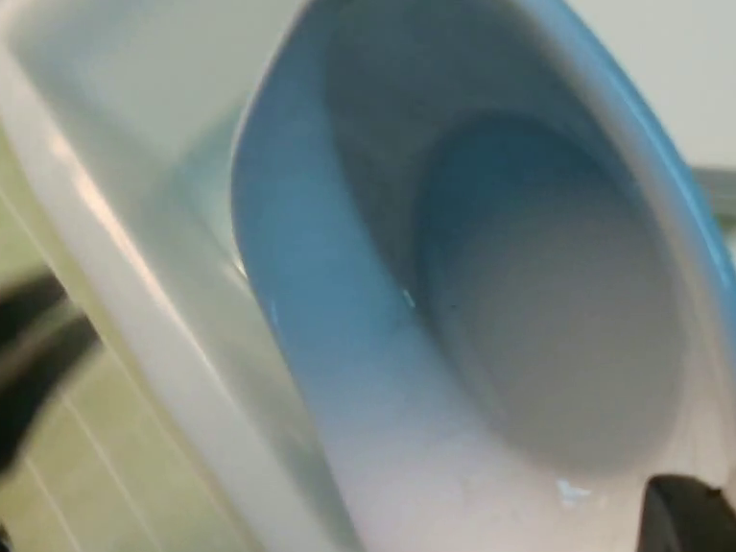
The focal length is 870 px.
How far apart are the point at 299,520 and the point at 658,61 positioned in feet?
0.982

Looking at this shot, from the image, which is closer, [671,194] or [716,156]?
[671,194]

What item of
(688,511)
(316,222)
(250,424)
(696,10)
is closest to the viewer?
(688,511)

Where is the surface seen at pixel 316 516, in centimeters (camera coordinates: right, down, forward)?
(-1.7, 8.1, 28.9)

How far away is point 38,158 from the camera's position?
1.459ft

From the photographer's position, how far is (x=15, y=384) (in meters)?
0.386

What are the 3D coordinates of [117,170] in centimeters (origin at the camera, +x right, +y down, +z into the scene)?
(-13.3, -5.6, 47.3)

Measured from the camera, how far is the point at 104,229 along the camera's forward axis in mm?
410

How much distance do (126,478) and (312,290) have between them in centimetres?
34.1

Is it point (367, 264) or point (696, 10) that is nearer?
point (367, 264)

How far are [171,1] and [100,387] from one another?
0.224 meters

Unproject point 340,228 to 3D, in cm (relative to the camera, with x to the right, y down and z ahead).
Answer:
(-0.6, -1.0, 18.1)

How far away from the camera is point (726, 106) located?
0.413 metres

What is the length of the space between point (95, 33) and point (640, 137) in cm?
46.0

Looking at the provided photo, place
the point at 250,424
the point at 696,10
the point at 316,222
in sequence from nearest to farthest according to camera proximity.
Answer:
the point at 316,222 → the point at 250,424 → the point at 696,10

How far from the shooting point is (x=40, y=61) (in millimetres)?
486

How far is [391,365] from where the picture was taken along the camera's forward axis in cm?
17.8

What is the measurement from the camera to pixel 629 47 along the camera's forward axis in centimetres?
45.6

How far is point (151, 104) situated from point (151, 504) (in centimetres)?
23.3

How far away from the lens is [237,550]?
43.7 cm

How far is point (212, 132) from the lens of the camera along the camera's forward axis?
0.550 meters

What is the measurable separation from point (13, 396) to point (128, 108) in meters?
0.205
